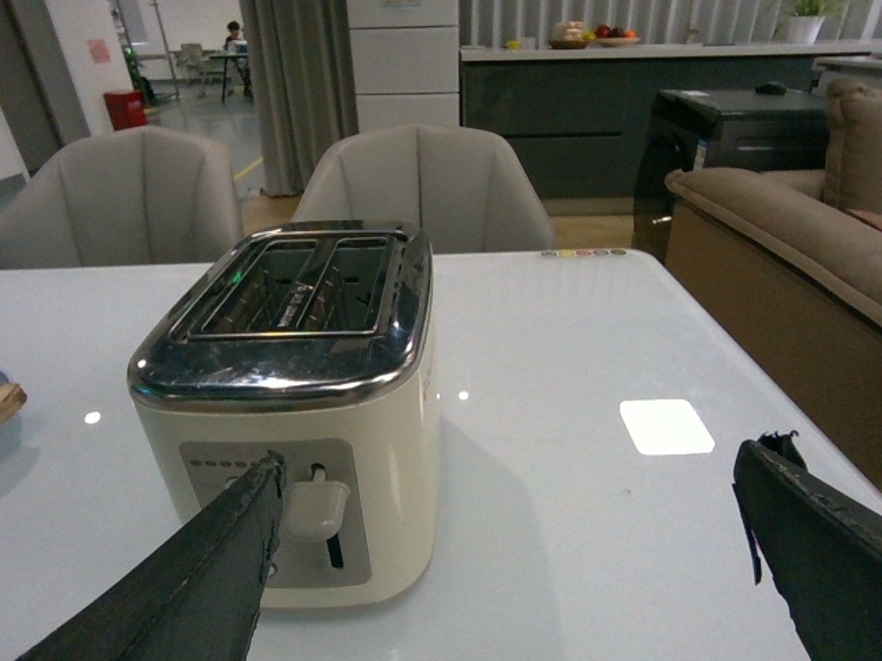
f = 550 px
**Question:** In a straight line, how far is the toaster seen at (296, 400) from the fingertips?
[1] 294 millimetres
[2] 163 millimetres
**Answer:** 2

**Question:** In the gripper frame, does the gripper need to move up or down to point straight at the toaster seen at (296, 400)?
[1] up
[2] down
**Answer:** 2

